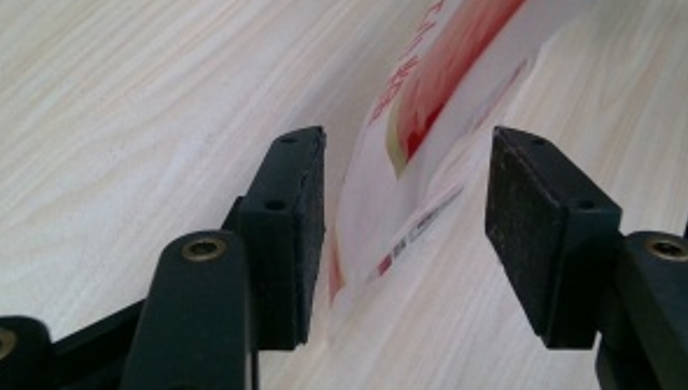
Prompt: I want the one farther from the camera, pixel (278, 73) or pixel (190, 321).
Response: pixel (278, 73)

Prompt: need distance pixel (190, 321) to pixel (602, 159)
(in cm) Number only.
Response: 26.4

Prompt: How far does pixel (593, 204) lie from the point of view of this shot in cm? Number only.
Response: 7.8

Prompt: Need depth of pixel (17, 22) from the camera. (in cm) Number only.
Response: 25.7

